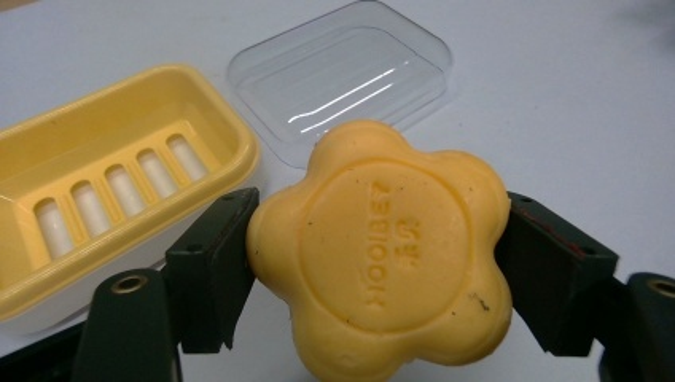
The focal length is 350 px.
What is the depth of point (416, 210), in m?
0.068
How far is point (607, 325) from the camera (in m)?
0.066
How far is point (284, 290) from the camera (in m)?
0.072
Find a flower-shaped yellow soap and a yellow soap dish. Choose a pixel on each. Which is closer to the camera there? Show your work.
Flower-shaped yellow soap: at (373, 237), depth: about 6.8 cm
Yellow soap dish: at (123, 159), depth: about 18.5 cm
Comparison: 6.8 < 18.5
Closer: flower-shaped yellow soap
